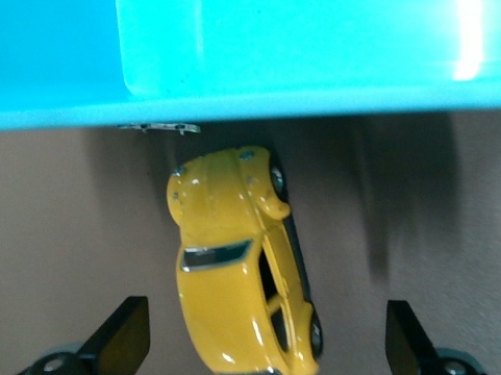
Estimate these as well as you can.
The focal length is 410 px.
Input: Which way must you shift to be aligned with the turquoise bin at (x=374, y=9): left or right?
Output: right
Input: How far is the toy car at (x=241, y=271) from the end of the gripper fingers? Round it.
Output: 1 inch
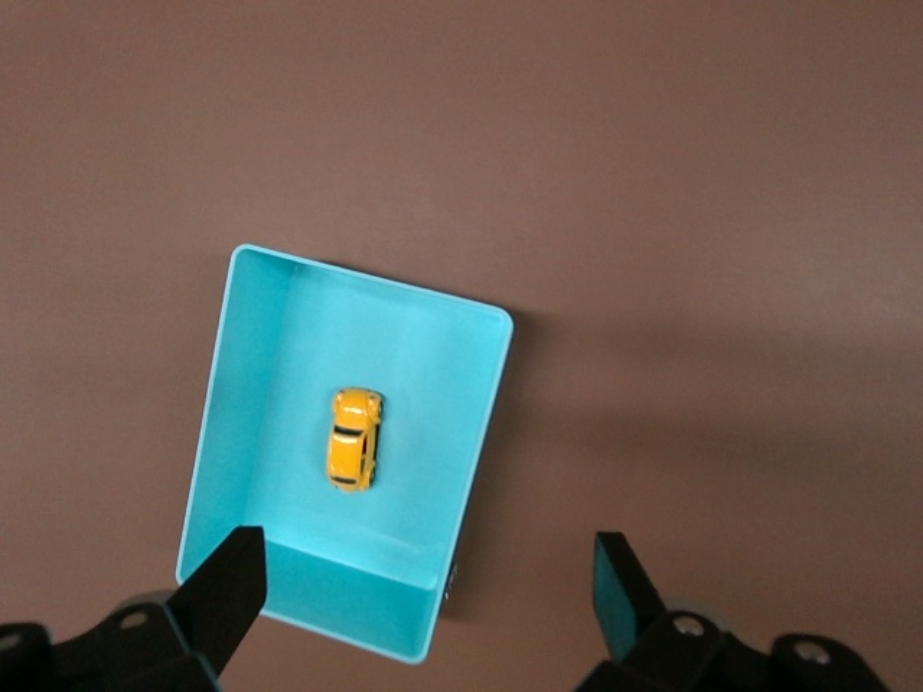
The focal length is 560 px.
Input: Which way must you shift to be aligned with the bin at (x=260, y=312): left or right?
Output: left
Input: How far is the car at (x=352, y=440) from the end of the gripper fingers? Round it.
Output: 15 inches
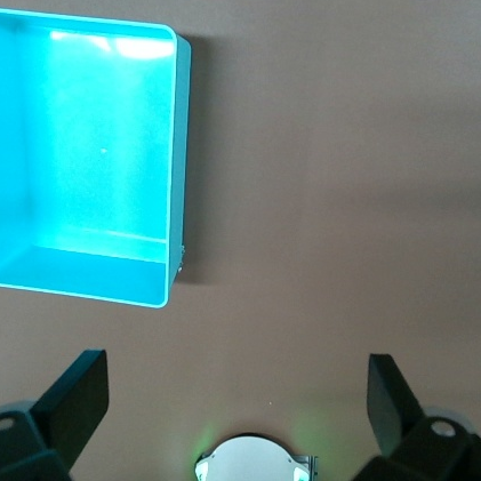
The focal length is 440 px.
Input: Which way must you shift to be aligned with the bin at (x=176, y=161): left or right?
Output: left
